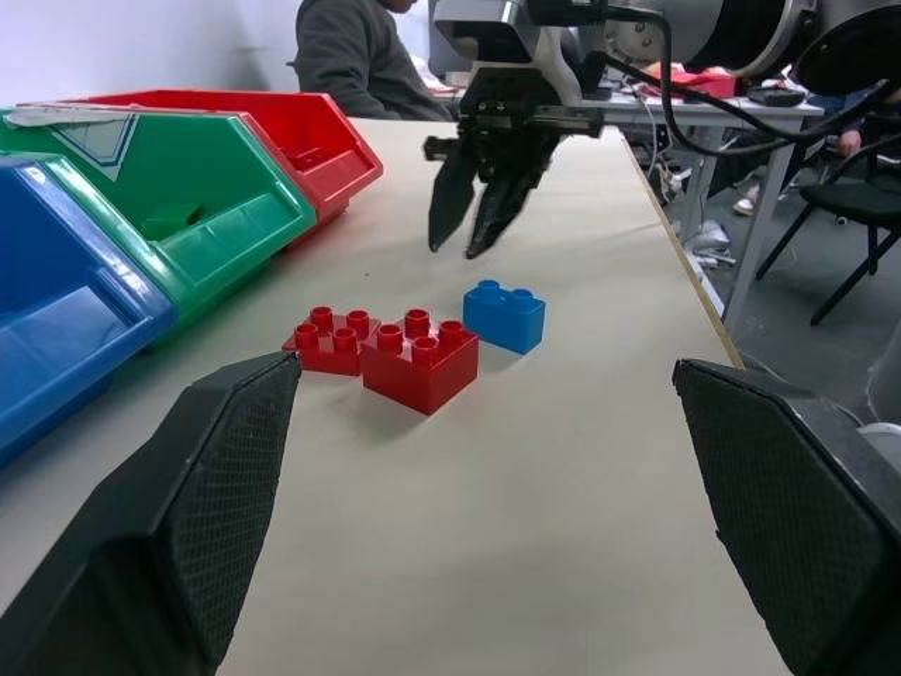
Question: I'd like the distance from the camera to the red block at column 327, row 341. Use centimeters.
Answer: 23.2 cm

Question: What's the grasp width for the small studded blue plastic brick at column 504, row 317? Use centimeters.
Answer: 2.5 cm

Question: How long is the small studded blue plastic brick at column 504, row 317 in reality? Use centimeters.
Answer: 3.7 cm

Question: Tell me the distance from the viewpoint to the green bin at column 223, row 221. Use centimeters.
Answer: 25.5 cm

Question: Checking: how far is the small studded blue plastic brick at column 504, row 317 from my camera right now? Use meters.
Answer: 0.241 m

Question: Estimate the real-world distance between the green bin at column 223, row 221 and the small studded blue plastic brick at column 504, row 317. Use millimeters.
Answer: 137 mm

